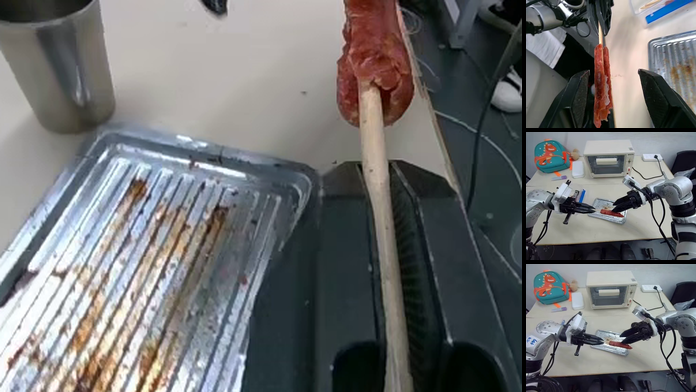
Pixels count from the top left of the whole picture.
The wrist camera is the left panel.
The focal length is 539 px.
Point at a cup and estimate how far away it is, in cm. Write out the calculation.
Location: (45, 42)
Opposite edges: (11, 70), (101, 19)
Span in the image = sqrt((101 - 11)^2 + (70 - 19)^2) = 103 px
Physical span ≈ 6.0 cm
Depth = focal length * physical span / span in the image = 539 * 6.0 / 103 = 31.4 cm
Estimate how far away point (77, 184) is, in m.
0.315
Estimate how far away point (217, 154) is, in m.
0.337
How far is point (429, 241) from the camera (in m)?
0.069
